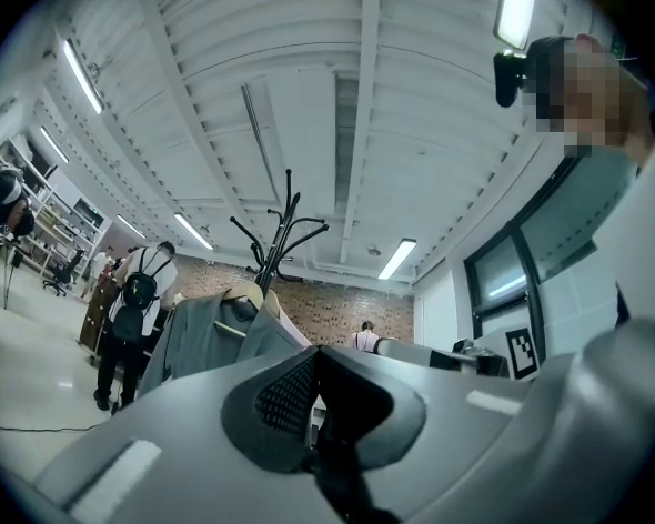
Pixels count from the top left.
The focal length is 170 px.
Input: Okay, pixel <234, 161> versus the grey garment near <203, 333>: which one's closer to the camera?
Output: The grey garment near <203, 333>.
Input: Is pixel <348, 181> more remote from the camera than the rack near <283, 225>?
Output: Yes.
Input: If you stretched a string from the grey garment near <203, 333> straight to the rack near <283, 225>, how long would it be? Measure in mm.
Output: ~445 mm.
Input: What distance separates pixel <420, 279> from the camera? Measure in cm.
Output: ~324.3 cm.
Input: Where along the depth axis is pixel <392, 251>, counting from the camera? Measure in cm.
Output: ~295.9 cm.
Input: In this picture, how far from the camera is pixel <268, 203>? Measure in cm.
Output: ~244.7 cm.
